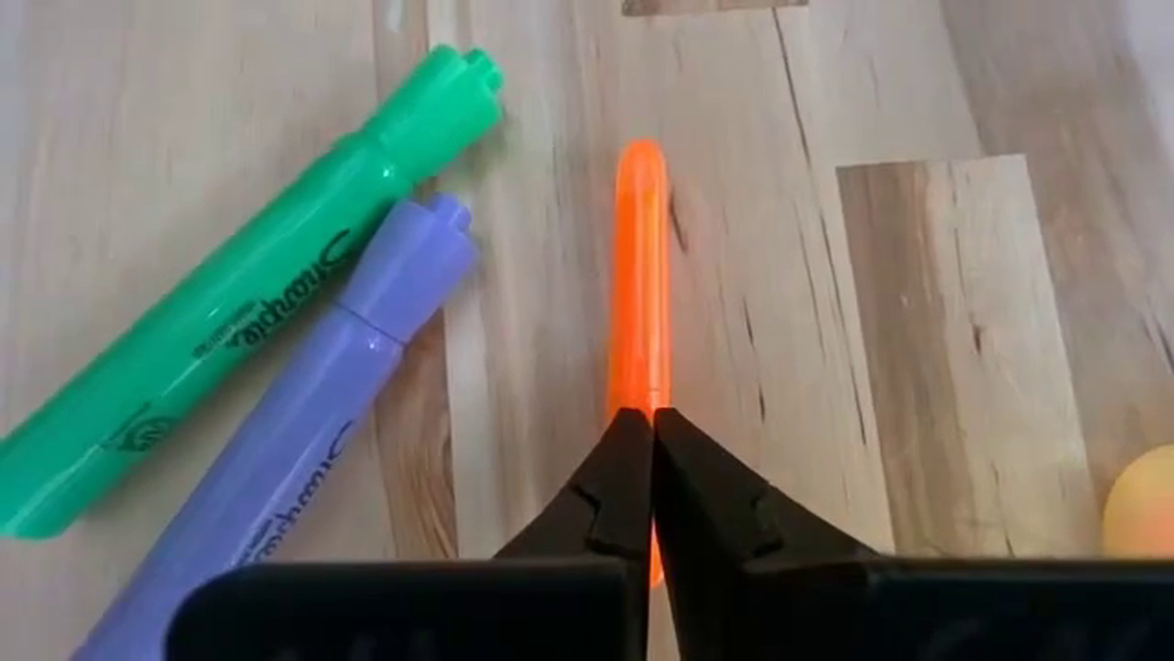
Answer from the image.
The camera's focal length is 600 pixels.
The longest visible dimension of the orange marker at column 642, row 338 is forty-eight millimetres.
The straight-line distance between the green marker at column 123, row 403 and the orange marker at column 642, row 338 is eighty millimetres.
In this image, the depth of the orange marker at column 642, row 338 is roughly one hundred three millimetres.
